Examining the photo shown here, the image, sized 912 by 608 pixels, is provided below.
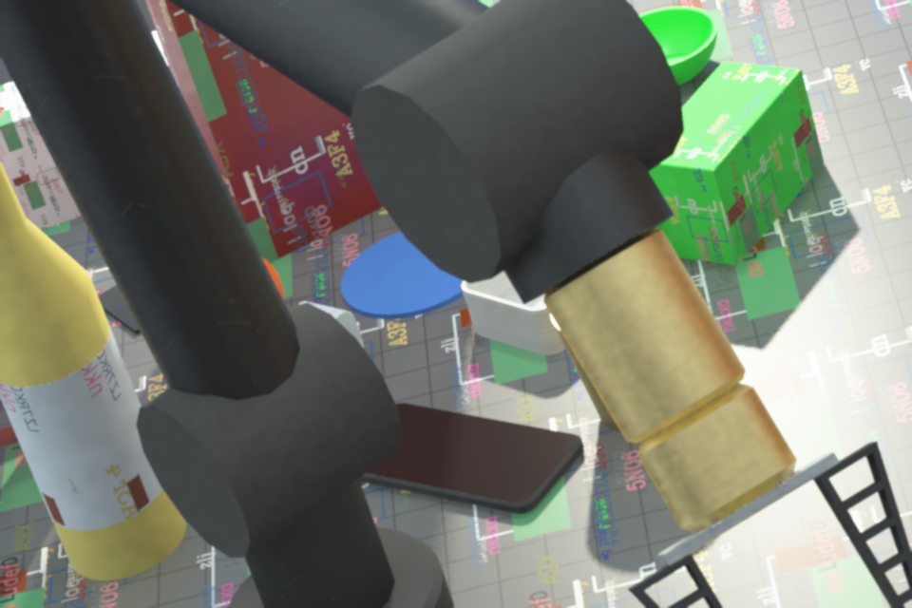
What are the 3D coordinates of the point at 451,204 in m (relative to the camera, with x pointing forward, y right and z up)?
(1.434, -0.002, 0.043)

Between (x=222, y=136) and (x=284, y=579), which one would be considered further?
(x=222, y=136)

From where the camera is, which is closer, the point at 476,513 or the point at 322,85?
the point at 322,85

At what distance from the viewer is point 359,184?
2.30 meters

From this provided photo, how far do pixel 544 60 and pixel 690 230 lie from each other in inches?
28.63

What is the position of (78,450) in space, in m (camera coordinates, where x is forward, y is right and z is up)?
(1.981, -0.225, -0.087)

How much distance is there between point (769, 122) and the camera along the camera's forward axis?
214.6cm

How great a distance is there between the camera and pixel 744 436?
144.4 centimetres

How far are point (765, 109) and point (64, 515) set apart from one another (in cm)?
52.0

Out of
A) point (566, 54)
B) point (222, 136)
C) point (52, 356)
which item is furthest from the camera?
point (222, 136)

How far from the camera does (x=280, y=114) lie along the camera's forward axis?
7.371 feet

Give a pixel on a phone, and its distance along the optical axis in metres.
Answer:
(475,459), 2.025 metres

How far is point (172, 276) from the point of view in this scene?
5.799 ft

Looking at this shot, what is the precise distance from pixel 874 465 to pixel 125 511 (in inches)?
26.50

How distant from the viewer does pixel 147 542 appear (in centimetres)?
202.8

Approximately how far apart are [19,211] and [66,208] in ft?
1.57

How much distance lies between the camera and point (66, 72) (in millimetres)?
1727

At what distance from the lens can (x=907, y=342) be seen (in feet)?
6.63

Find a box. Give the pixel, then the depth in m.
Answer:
[737, 161], 2.119 m
